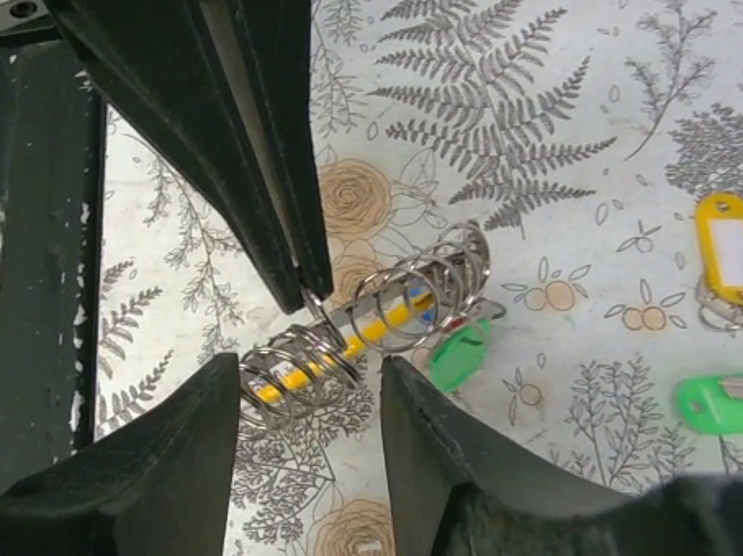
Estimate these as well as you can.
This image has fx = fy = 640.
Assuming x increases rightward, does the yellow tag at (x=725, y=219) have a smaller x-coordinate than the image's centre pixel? no
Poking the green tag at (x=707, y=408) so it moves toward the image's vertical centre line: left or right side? right
